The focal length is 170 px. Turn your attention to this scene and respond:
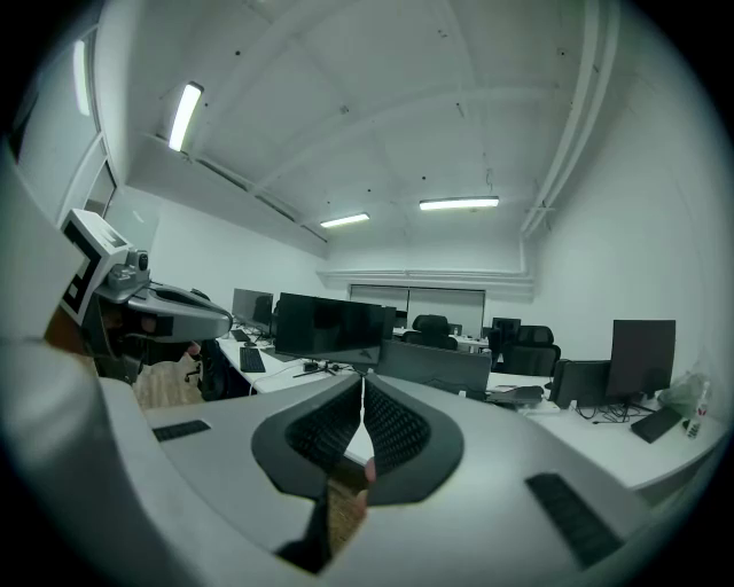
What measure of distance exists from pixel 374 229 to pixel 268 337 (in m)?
3.840

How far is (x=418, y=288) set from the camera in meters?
4.285

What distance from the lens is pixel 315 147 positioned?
213.3 centimetres

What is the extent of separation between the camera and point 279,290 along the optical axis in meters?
4.009

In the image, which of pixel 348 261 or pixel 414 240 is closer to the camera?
pixel 414 240

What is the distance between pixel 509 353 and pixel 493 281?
2453 mm

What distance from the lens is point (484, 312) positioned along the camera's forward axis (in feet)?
10.871

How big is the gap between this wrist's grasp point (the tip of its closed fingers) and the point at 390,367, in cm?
99.4

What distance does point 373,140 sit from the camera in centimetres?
206.6

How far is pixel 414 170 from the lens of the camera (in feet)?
8.243

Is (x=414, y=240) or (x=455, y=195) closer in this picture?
(x=455, y=195)

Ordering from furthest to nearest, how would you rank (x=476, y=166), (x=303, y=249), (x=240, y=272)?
(x=303, y=249) → (x=240, y=272) → (x=476, y=166)

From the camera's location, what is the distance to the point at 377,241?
4478mm

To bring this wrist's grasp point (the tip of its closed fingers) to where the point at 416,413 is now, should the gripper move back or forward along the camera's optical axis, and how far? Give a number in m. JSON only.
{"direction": "back", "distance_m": 0.045}

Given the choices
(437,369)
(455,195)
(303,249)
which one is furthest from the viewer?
(303,249)

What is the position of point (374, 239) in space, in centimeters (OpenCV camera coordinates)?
(17.7, -135.8, 453.1)

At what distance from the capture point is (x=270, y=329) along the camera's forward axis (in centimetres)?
156.7

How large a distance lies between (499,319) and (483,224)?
1.983 metres

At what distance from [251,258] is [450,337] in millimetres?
3989

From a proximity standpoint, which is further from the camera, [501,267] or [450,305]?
[450,305]

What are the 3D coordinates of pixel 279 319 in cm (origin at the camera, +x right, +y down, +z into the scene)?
(-52.0, 17.5, 94.4)

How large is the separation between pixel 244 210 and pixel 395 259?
366.2cm

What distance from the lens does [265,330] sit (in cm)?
158.1

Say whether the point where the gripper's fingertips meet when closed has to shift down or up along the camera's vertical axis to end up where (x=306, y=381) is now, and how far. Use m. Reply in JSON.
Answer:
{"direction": "down", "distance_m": 0.451}

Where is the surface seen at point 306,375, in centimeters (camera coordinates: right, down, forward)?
(-36.0, 50.7, 92.8)

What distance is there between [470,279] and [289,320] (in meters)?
3.595

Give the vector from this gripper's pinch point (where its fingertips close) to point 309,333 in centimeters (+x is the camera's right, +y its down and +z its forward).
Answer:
(-33.2, 19.8, 84.8)
